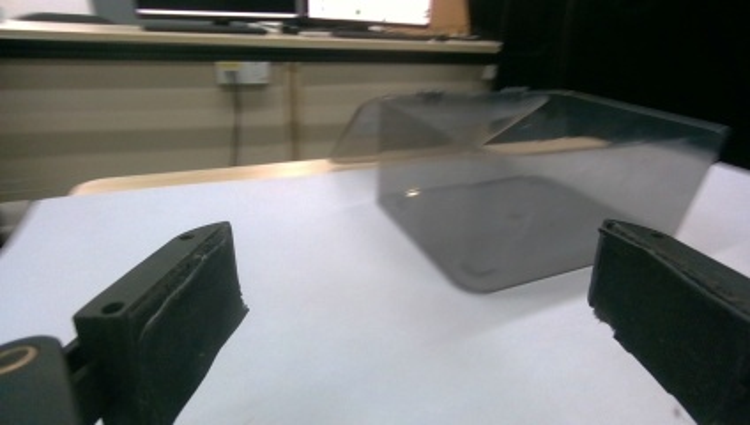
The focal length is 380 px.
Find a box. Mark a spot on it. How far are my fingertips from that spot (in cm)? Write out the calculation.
Where the fingertips would meet: at (410, 234), depth ≈ 11.2 cm
Box: at (533, 197), depth ≈ 22.0 cm
Ahead = object depth - fingertip depth = 22.0 - 11.2 = 10.8 cm
Right of the fingertips ≈ 8.1 cm
Down from the fingertips ≈ -1.5 cm
Distance = √(ahead² + right² + down²) = √(10.8² + 8.1² + (-1.5)²) = 13.6 cm
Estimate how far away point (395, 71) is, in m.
1.578
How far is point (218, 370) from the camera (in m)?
0.183
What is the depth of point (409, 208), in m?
0.298
